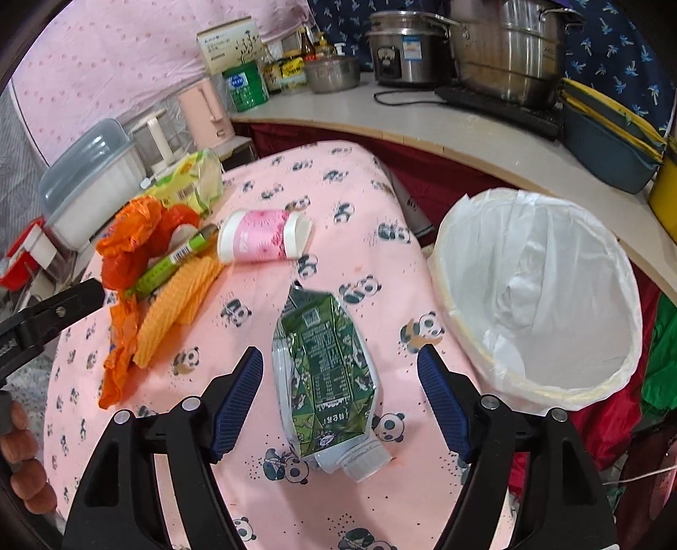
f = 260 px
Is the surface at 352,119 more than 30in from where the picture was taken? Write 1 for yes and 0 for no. 0
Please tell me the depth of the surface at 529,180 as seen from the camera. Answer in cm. 25.0cm
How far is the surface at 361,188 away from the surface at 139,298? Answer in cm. 32.8cm
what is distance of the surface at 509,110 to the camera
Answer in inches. 13.3in
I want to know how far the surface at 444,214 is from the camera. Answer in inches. 21.4in
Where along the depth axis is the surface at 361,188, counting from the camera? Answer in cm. 31.4cm
